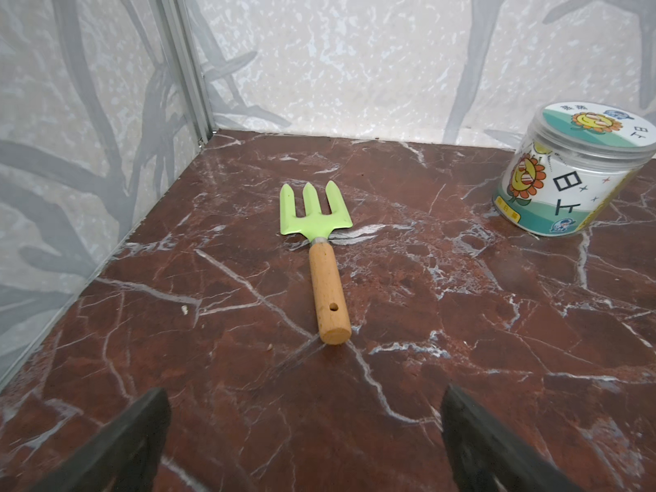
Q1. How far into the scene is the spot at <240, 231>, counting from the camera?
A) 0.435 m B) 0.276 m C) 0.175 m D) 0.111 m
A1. B

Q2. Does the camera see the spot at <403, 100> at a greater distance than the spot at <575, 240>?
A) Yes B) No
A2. A

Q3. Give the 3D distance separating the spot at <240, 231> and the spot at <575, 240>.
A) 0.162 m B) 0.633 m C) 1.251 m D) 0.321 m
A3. D

